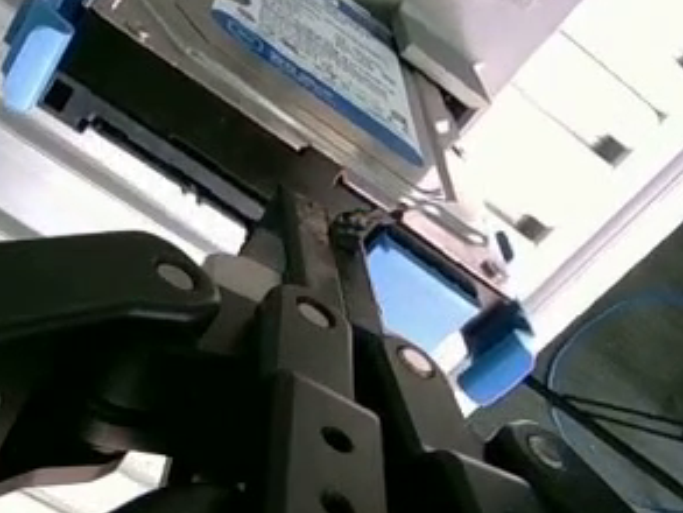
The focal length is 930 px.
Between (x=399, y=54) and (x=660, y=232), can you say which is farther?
(x=660, y=232)

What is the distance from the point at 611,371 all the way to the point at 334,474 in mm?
1392

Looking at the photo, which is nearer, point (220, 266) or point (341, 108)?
point (220, 266)

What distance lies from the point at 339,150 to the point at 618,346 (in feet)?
4.212

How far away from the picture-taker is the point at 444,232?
0.191 meters

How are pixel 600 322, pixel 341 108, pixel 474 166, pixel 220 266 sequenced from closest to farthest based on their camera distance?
pixel 220 266 < pixel 341 108 < pixel 474 166 < pixel 600 322

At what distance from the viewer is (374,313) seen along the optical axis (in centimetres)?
13.1

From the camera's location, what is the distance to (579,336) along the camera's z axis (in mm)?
1380

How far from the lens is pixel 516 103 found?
337 millimetres

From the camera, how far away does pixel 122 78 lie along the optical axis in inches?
6.50

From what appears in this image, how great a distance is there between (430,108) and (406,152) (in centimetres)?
5.1

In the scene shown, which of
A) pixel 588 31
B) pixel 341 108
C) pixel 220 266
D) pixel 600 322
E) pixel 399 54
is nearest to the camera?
pixel 220 266

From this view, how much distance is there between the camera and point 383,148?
0.204 metres

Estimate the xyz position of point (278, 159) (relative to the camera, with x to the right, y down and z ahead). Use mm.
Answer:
(-12, -18, 174)

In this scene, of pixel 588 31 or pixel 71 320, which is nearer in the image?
pixel 71 320

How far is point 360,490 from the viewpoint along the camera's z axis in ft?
0.286

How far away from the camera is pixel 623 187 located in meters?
0.354

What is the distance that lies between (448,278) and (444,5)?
0.494 feet

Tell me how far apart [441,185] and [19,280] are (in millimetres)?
131

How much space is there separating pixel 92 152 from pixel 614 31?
187 millimetres

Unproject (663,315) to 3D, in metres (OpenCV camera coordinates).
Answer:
(0.455, 0.087, 1.369)

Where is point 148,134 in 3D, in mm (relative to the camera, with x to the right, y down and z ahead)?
(-36, -23, 171)

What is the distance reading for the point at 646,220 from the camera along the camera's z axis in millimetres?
361
